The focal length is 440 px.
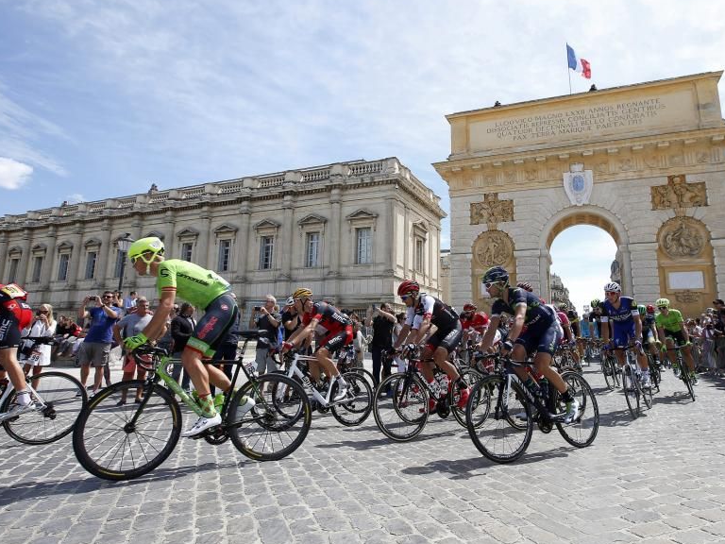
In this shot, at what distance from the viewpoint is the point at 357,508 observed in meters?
3.16

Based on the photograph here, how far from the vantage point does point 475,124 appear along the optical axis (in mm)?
20300

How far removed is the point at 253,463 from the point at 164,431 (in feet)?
2.91

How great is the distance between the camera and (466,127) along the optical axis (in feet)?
66.9

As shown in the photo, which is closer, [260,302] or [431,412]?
[431,412]

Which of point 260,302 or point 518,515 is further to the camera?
point 260,302

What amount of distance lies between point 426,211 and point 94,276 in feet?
93.5

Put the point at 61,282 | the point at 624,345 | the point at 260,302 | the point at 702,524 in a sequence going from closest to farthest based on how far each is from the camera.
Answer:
the point at 702,524
the point at 624,345
the point at 260,302
the point at 61,282

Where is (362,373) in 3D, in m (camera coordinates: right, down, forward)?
(0.01, 1.39, 6.09)

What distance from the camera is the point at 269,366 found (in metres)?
9.18

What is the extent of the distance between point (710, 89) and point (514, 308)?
1925 cm

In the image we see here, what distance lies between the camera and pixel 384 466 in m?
4.20

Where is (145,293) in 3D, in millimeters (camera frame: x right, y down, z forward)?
(-17077, 1636, 36020)

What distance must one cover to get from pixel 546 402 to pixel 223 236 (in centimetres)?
3171

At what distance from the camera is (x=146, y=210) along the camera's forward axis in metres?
37.0

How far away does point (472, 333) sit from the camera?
9.52m

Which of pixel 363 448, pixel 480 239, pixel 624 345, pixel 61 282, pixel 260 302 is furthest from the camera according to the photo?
pixel 61 282

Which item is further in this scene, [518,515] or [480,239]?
[480,239]

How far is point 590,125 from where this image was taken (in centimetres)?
1832

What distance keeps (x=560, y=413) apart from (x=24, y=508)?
475cm

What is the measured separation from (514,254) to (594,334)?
4795 mm

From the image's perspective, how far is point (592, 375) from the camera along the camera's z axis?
11764 millimetres

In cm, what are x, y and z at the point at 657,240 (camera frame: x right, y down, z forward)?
(1195, -128, 1687)
